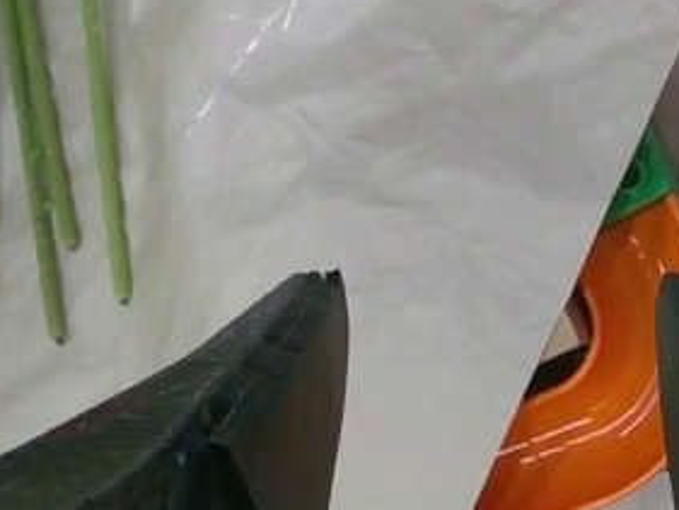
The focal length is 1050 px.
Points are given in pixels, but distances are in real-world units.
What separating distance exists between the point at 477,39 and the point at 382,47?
0.027 m

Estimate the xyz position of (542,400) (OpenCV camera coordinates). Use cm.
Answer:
(5.2, 3.7, 26.5)

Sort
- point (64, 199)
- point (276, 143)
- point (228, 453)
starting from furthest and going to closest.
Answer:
point (64, 199), point (276, 143), point (228, 453)

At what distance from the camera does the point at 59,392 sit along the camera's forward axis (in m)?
0.367

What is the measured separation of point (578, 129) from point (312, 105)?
2.97 inches

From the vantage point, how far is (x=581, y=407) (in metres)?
0.263

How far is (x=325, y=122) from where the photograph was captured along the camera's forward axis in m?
0.284

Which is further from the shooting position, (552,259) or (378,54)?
(378,54)

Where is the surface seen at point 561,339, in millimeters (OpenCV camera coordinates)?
(54, 21, 252)

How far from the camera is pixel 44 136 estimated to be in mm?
367

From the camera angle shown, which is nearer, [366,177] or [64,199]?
[366,177]

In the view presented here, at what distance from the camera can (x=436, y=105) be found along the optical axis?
0.886 ft

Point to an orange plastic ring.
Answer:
[610, 385]

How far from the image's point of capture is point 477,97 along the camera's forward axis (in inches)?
10.40

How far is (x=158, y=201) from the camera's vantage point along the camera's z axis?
1.134 ft

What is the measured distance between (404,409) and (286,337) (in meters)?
0.162

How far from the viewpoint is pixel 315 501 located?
0.434 feet

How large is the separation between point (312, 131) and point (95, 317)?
0.116 metres
